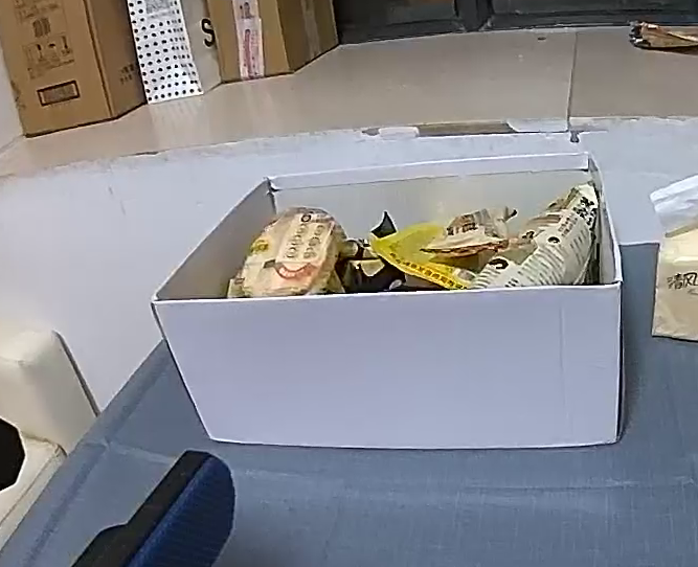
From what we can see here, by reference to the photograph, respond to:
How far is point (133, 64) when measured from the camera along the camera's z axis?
94.8 cm

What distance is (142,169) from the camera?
722mm

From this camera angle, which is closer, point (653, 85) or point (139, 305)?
point (653, 85)

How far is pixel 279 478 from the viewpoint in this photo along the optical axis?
1.355ft

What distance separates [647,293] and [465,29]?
703 mm

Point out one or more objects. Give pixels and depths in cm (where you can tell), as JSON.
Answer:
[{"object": "snack packs", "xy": [295, 255], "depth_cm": 42.8}, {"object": "window ledge", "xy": [401, 94]}]

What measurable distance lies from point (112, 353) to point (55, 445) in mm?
199

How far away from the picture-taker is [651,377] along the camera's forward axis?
409 mm

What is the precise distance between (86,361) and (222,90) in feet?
1.525

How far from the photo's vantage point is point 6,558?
0.384m

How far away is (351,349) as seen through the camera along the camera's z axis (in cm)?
37.4

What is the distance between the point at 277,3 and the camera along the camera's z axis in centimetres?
89.3

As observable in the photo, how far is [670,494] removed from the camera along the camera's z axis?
1.059ft

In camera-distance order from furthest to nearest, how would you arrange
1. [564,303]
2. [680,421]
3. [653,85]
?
[653,85] > [680,421] > [564,303]

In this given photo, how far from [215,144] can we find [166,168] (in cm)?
7.3

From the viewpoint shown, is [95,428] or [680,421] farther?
[95,428]

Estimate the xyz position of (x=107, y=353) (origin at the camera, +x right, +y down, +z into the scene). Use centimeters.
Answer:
(-37.0, 10.3, 92.5)

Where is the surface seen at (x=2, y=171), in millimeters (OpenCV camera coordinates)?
(-526, -159, 853)
